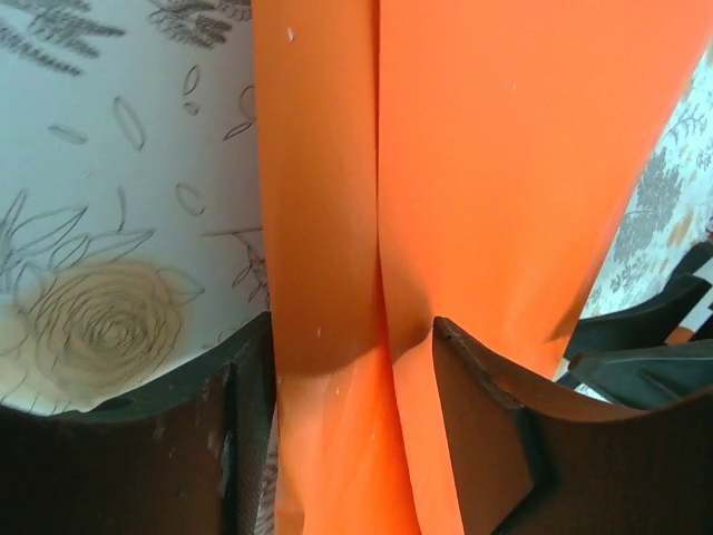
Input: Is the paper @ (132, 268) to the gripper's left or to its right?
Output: The paper @ (132, 268)? left.
